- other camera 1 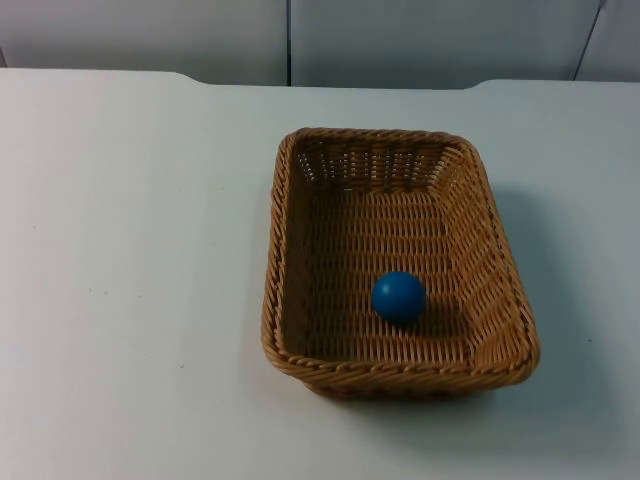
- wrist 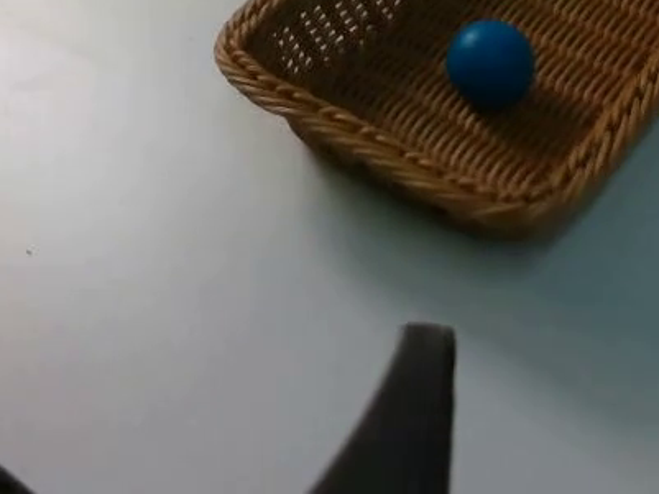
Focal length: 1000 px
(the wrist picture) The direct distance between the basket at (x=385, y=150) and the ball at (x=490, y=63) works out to 8 cm.
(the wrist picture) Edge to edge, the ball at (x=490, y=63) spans 5 cm.
